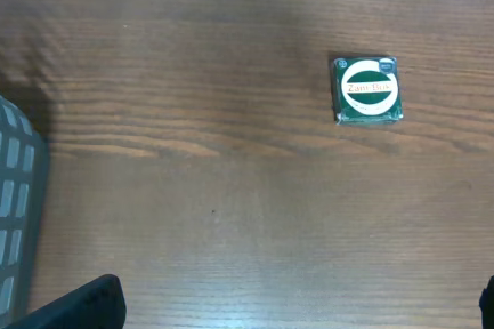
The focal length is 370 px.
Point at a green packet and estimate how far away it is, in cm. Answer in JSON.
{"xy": [366, 90], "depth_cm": 36.3}
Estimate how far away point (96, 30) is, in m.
0.371
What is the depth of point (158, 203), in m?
0.350
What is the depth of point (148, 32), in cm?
37.6
